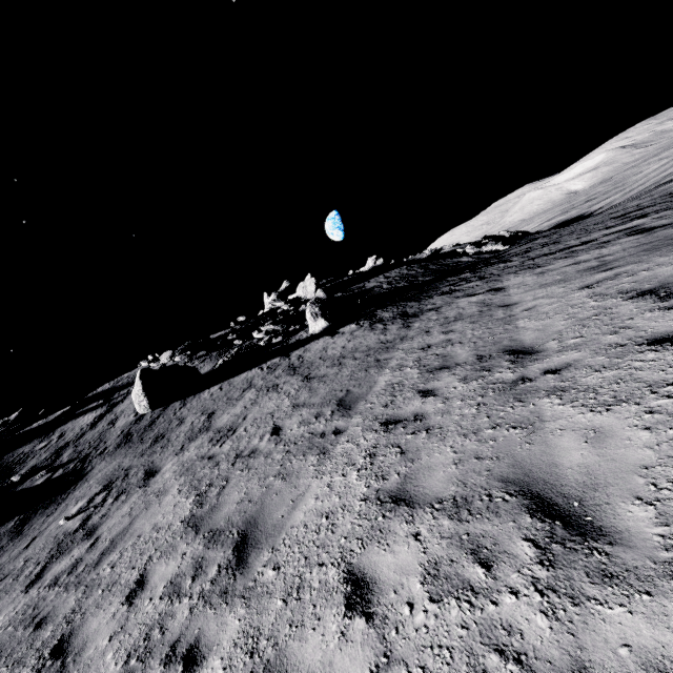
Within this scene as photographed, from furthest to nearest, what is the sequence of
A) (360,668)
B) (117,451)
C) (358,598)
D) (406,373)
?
(117,451), (406,373), (358,598), (360,668)

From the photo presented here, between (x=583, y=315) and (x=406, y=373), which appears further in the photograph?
(x=406, y=373)

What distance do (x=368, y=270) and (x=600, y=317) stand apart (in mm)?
39773

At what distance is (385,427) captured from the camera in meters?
6.20

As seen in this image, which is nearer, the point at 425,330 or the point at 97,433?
the point at 425,330

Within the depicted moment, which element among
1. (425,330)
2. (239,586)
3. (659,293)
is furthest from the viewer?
(425,330)

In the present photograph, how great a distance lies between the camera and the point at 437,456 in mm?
4488

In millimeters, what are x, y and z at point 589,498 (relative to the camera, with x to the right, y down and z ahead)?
(2115, 1359, 2814)

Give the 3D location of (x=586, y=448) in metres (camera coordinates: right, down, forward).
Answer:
(2.48, 1.11, 3.34)

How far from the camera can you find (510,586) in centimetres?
250

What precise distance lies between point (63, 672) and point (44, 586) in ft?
11.8

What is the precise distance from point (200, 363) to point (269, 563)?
1807 centimetres

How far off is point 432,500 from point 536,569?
1.33m

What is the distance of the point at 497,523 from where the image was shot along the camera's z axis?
3.05 meters

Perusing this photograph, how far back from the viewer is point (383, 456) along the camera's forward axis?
5.21 m

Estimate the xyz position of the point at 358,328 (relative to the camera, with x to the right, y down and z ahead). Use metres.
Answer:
(1.10, -0.40, 17.11)

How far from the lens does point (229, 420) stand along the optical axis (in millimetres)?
11477

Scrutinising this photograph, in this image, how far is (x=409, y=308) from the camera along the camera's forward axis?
56.0 feet

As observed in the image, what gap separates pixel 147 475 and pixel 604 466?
11015mm

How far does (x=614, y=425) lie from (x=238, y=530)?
5.27 metres

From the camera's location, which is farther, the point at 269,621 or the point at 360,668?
the point at 269,621

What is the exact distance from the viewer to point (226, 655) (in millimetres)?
3330

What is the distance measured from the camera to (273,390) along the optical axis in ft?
40.5
